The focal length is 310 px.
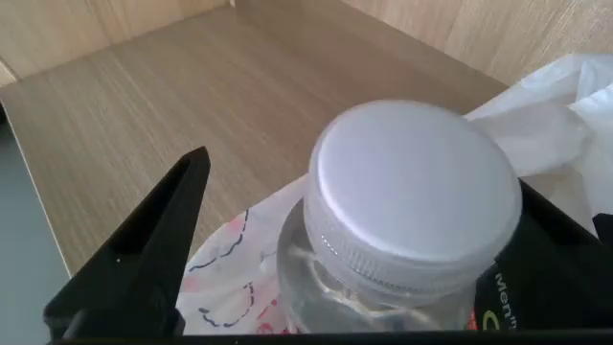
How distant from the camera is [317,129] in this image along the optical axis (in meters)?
0.289

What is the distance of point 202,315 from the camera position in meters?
0.181

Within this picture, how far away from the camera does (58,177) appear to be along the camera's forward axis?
0.262 meters

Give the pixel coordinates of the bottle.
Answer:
(412, 192)
